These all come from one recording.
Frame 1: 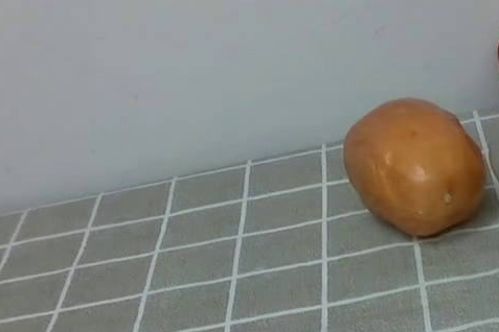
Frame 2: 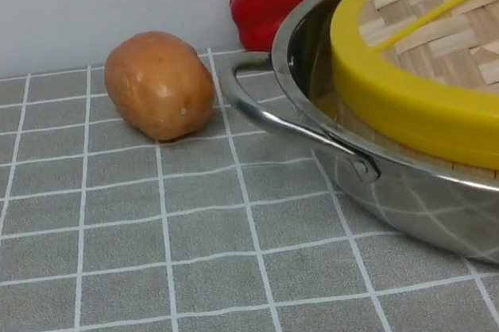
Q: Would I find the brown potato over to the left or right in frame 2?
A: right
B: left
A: B
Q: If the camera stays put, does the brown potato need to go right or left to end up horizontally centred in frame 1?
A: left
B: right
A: A
